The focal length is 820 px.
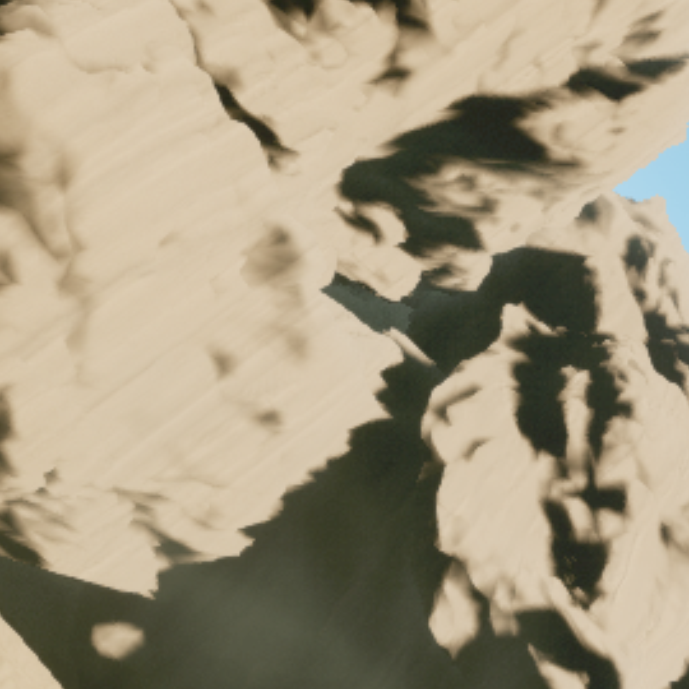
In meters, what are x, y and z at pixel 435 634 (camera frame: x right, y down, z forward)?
(3.47, 11.08, 29.81)

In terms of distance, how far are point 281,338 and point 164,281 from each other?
495 centimetres

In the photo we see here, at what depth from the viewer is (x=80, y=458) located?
2785 centimetres

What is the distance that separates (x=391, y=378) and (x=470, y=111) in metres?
13.0

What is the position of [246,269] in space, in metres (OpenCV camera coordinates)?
(-3.12, -2.37, 29.83)

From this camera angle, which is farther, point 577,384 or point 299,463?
point 577,384

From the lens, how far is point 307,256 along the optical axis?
29.4 metres

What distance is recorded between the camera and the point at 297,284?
30308 millimetres

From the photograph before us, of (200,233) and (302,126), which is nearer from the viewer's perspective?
(200,233)

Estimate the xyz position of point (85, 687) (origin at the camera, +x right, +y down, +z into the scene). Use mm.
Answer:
(-9371, 12776, 30596)

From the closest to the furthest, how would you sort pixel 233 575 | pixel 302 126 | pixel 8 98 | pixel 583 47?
pixel 8 98, pixel 302 126, pixel 233 575, pixel 583 47

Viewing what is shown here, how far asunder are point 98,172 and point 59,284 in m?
3.51

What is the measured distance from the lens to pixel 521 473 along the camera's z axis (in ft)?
121

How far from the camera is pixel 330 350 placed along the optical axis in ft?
103

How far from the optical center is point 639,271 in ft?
186

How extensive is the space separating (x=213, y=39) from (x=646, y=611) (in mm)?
27225

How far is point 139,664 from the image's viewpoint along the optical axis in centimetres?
2945

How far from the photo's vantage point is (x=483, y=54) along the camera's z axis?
33918 millimetres

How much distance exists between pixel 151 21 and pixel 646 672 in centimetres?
3116

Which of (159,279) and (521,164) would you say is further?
(521,164)

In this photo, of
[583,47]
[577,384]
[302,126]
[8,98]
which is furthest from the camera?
[577,384]

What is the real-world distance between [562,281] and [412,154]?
17.8m

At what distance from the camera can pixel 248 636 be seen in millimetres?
31076
